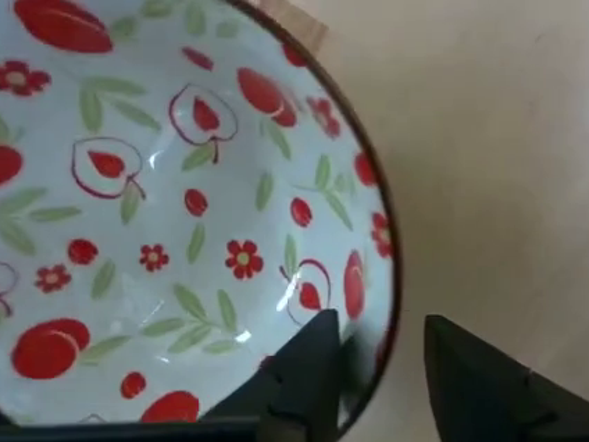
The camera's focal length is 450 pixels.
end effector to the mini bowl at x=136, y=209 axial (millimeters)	31
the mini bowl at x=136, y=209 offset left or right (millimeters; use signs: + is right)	-72
